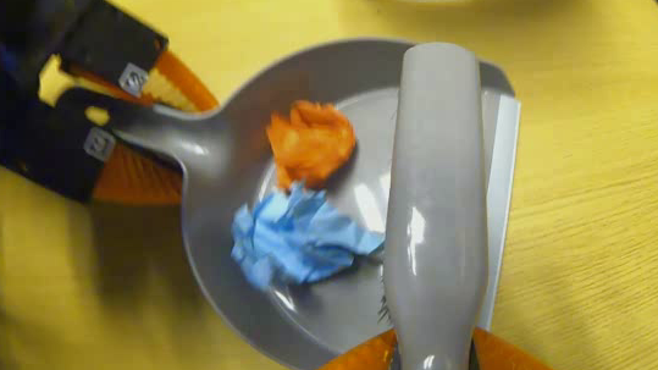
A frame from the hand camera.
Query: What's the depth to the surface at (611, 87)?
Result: 28.2 centimeters, roughly.
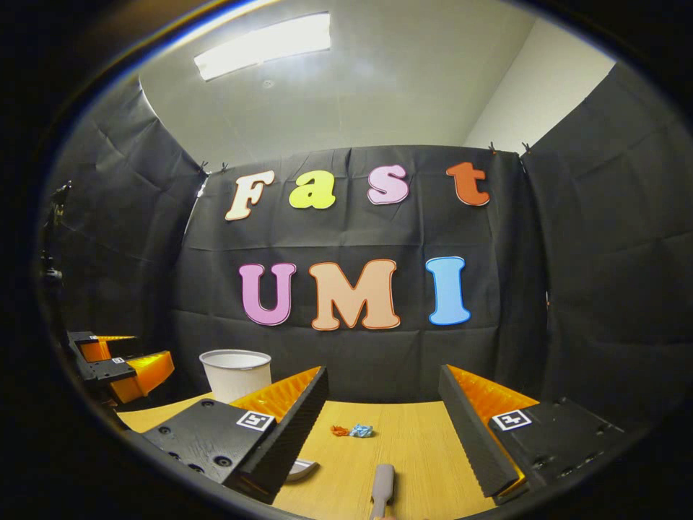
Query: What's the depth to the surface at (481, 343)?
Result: 100.7 centimeters, roughly.
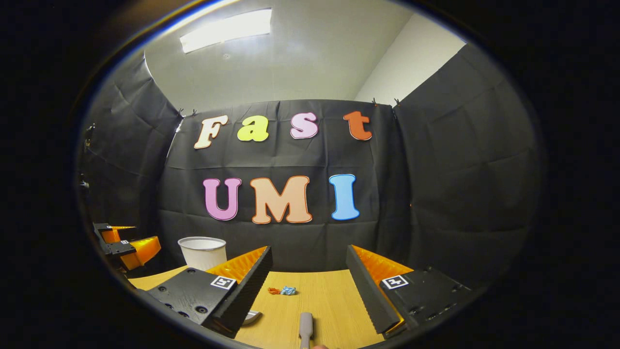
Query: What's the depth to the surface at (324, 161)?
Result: 133.9 centimeters, roughly.
